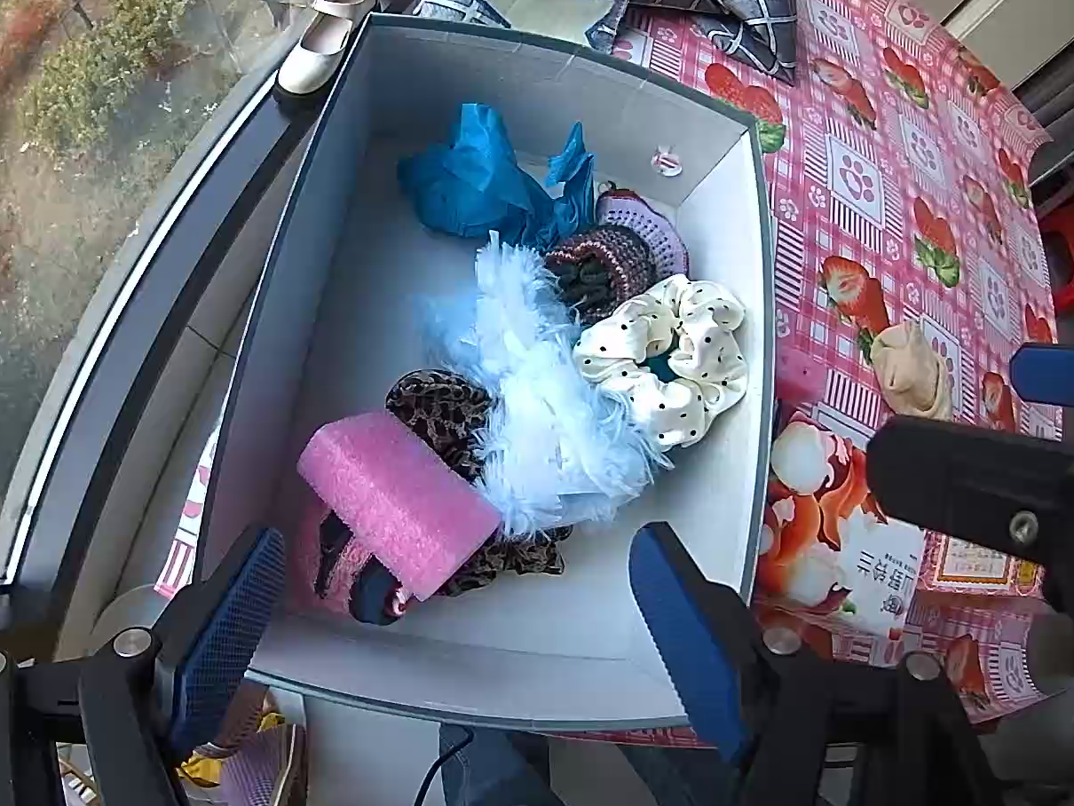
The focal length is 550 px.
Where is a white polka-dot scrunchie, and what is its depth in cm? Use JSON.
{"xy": [689, 321], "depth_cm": 21.4}
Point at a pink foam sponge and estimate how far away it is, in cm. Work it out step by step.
Location: (422, 521)
Endpoints: (327, 425), (464, 562)
Size in pixels = √((464 - 327)² + (562 - 425)²) = 194 px
Physical size ≈ 6.7 cm
Distance from the camera = focal length · physical size / size in pixels = 550 · 6.7 / 194 = 19.0 cm
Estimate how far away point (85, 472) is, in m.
0.585
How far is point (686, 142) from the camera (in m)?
0.258
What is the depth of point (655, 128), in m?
0.256
